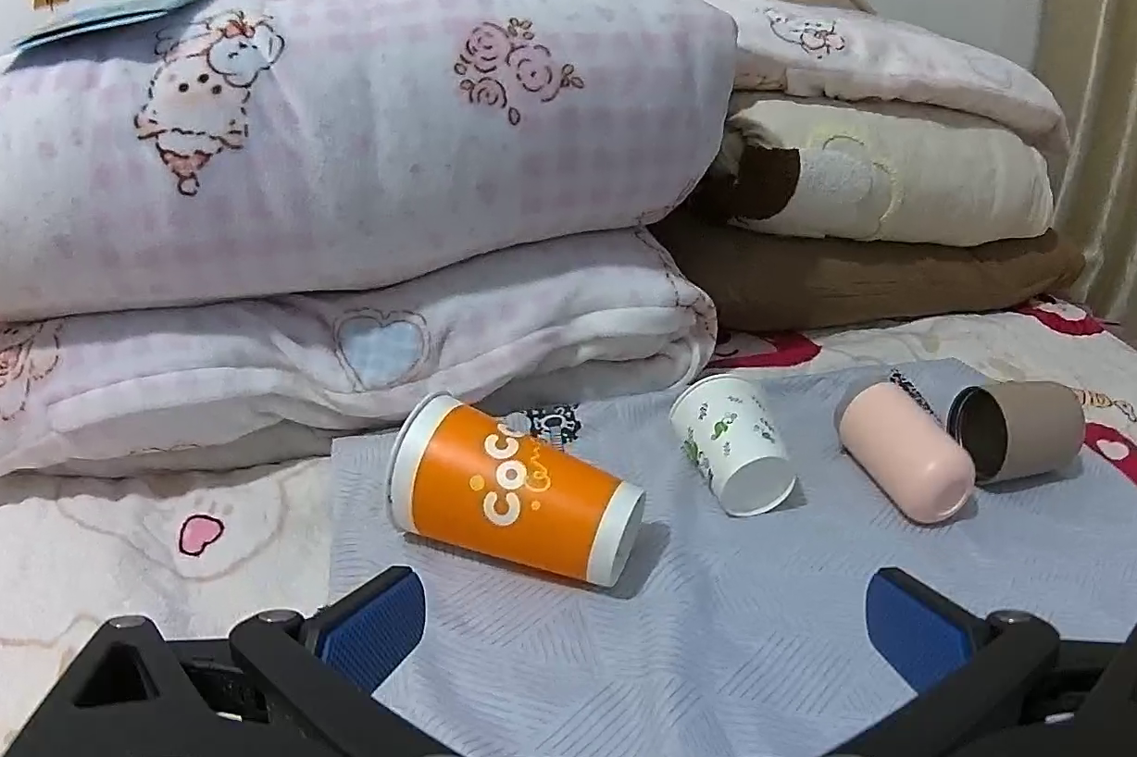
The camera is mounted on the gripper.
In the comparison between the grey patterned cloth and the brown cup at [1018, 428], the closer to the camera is the grey patterned cloth.
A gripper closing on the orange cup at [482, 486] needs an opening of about 2.8 in.
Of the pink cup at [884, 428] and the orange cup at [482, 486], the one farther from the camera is the pink cup.
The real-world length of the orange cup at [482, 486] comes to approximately 5.7 in.
